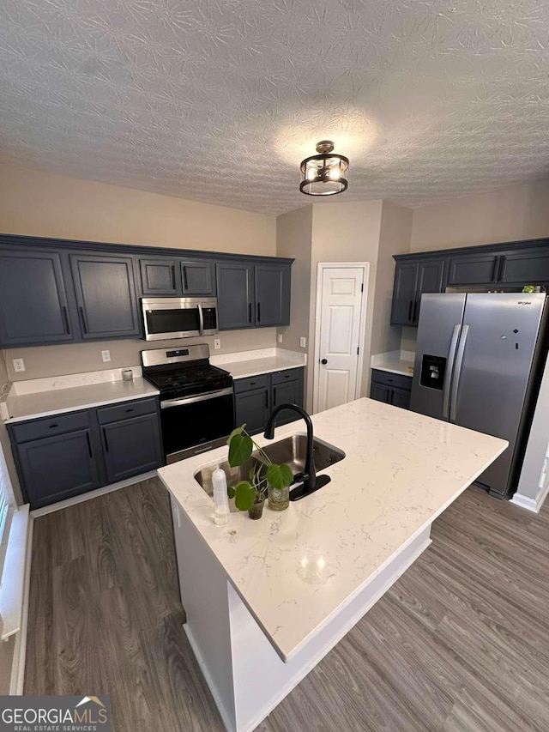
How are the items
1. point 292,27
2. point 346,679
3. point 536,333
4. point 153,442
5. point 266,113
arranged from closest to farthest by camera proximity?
point 292,27 → point 346,679 → point 266,113 → point 536,333 → point 153,442

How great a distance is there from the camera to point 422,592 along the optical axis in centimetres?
174

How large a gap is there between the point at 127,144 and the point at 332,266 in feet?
7.32

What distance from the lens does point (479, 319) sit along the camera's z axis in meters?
2.51

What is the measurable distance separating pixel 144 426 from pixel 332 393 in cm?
222

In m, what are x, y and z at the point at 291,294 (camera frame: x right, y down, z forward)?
(0.22, -0.94, 3.80)

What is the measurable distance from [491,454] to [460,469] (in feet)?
0.91

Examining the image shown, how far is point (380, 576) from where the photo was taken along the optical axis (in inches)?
69.7

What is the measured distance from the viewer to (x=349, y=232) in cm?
332

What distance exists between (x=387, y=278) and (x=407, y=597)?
3031 millimetres

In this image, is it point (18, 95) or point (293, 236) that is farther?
point (293, 236)

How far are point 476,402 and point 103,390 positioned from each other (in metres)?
3.41

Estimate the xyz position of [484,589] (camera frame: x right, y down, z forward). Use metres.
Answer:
(1.29, 1.37, 1.77)

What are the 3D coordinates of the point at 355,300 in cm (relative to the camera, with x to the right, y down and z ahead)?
(96, -77, 341)

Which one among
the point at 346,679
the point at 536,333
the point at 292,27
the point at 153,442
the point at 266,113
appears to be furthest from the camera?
the point at 153,442

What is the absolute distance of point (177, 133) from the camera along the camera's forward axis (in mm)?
1823

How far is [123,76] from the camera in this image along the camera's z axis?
1.34 m

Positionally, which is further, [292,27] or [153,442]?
[153,442]

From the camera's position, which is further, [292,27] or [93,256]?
[93,256]

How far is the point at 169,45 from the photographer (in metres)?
1.18

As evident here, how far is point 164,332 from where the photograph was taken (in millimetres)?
2932

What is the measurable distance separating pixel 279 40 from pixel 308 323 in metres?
2.61

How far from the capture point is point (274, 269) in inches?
141
